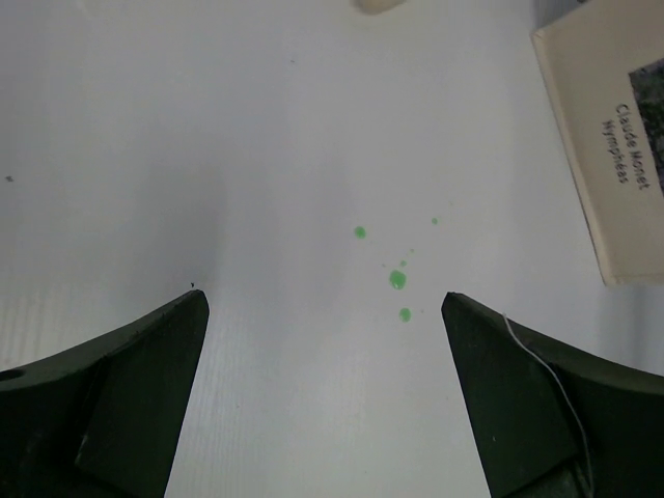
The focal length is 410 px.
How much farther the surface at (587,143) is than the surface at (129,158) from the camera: 23.1cm.
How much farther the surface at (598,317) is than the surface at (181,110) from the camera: 24.2cm.
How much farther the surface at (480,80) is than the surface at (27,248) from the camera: 22.5cm.
